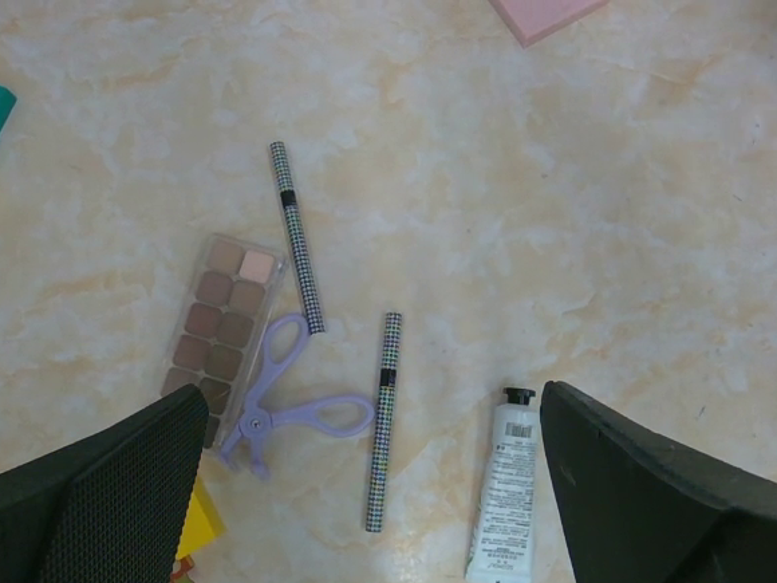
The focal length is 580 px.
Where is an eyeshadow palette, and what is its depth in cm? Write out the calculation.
Position in the image: (239, 274)
Endpoints: (177, 329), (257, 353)
Size in pixels = √((257 - 177)² + (353 - 329)²) = 84 px
True size ≈ 5.3 cm
Depth = focal length · true size / size in pixels = 580 · 5.3 / 84 = 36.6 cm
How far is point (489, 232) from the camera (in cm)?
37.3
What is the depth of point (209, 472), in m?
0.343
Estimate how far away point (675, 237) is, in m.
0.373
